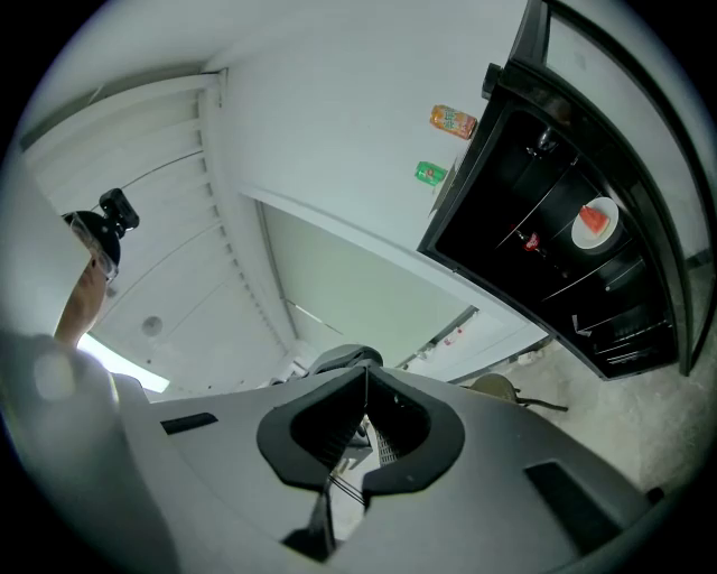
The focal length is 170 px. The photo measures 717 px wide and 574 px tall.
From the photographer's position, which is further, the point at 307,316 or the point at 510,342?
the point at 307,316

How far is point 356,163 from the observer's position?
65.4 centimetres

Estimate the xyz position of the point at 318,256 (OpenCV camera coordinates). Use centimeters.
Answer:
(-41.5, -27.0, 144.8)

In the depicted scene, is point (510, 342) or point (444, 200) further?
point (510, 342)

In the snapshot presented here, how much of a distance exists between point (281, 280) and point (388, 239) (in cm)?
182.8

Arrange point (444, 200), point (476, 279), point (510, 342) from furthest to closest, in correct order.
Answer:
point (510, 342) → point (476, 279) → point (444, 200)

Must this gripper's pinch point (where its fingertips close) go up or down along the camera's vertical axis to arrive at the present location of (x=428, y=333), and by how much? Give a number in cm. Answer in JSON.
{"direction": "down", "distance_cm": 36.1}

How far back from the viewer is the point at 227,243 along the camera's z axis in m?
1.617

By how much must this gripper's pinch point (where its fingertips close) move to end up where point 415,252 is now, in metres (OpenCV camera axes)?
(0.254, -0.224, 0.717)

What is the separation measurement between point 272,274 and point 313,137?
74.82 inches

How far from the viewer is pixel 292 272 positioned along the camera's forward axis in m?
1.855

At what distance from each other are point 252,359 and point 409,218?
3.633 metres

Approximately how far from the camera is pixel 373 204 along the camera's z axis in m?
0.754

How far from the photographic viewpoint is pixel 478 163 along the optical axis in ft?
0.636

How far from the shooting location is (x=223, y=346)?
210.3 centimetres

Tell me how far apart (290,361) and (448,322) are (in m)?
4.070

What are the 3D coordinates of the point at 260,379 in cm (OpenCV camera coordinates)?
(-243.7, 214.4, 326.4)

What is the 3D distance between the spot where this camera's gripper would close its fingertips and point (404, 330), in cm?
153.3

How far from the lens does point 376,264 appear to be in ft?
3.913

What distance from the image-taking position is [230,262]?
68.77 inches

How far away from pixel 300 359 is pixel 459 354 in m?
3.905

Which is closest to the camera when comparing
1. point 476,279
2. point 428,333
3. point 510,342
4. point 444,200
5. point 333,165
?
point 444,200

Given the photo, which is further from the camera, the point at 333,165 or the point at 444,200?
the point at 333,165

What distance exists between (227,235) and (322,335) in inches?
78.73

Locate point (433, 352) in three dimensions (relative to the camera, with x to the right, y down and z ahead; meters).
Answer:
(0.661, 0.649, 1.548)

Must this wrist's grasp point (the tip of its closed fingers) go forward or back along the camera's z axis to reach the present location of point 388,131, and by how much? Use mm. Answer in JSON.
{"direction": "forward", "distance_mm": 411}

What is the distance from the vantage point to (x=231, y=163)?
0.968m
